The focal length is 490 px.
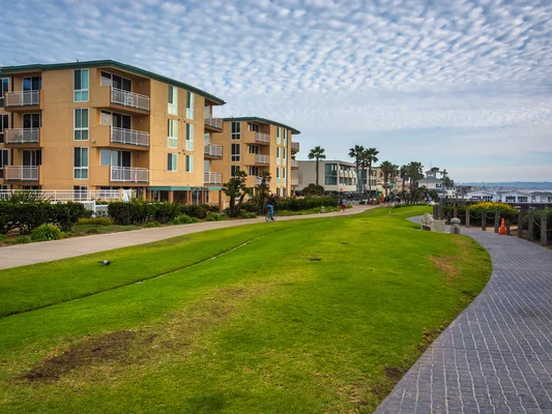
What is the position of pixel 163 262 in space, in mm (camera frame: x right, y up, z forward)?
(-3382, -1661, 14775)

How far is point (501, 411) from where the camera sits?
5.04m

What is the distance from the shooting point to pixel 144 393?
5036 mm

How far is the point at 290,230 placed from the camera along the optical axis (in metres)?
25.5

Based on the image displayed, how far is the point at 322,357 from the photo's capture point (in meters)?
6.12

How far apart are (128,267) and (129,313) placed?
5.98 metres

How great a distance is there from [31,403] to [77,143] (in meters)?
32.2

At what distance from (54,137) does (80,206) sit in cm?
1363

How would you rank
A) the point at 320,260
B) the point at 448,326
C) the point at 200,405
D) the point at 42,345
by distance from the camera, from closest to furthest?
the point at 200,405, the point at 42,345, the point at 448,326, the point at 320,260

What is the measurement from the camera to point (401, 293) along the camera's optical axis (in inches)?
379

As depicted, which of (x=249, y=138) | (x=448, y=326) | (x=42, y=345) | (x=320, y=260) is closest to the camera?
(x=42, y=345)

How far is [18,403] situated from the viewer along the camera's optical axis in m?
4.86

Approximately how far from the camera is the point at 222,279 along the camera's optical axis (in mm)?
10621

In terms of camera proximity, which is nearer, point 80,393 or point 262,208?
point 80,393

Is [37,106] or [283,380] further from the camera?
[37,106]

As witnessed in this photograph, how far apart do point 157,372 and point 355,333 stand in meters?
2.90

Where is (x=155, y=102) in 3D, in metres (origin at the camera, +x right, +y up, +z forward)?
(-9.23, 8.00, 37.90)

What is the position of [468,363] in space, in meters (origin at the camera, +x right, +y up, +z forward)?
(2.51, -2.04, 6.37)

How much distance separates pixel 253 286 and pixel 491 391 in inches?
201

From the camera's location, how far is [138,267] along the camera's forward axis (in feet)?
45.1

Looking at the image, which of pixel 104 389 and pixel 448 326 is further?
pixel 448 326

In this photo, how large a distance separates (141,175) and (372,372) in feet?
108

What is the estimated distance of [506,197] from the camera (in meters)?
69.6
